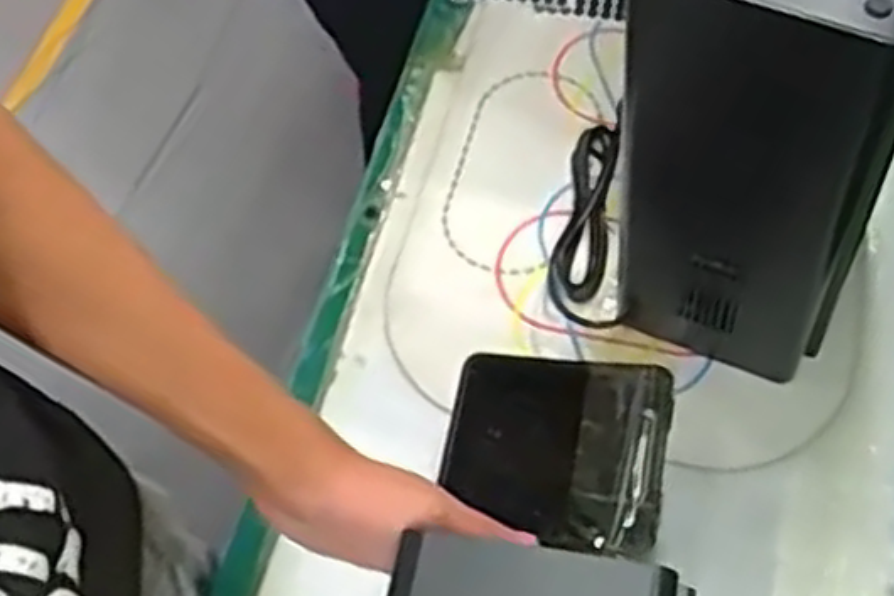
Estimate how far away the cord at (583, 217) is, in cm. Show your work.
Opposite edges: (585, 129), (588, 328)
Physical size ~ 14.8 cm
Size in pixels = sqrt((588 - 585)**2 + (328 - 129)**2) = 199 px
Focal length ~ 1100 px
Depth = focal length * physical size / size in pixels = 1100 * 14.8 / 199 = 81.8 cm
